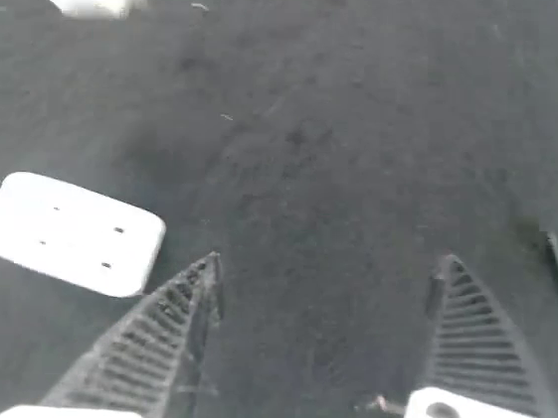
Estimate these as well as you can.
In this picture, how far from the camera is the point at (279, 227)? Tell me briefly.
The point at (279, 227) is at a depth of 16.9 cm.
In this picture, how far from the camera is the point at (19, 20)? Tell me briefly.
The point at (19, 20) is at a depth of 16.6 cm.
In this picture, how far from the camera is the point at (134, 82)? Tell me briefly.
The point at (134, 82) is at a depth of 16.9 cm.
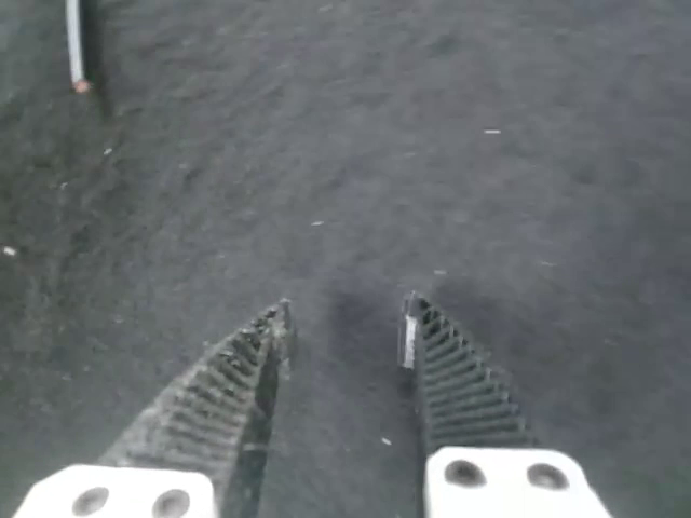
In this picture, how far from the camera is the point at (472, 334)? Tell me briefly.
The point at (472, 334) is at a depth of 13.9 cm.
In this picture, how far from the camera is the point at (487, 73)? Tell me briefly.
The point at (487, 73) is at a depth of 13.0 cm.
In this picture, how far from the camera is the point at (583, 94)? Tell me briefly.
The point at (583, 94) is at a depth of 13.1 cm.
